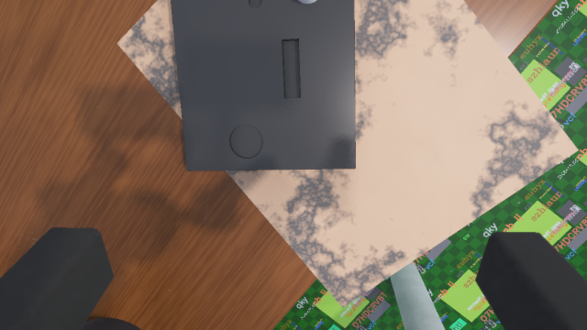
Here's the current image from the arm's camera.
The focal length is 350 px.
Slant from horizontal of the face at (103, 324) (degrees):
79
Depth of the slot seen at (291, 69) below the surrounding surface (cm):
1.0
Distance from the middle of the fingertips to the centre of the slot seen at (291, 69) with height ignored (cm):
7.2
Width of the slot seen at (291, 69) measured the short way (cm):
1.4
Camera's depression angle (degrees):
77
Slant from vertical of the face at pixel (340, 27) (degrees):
90
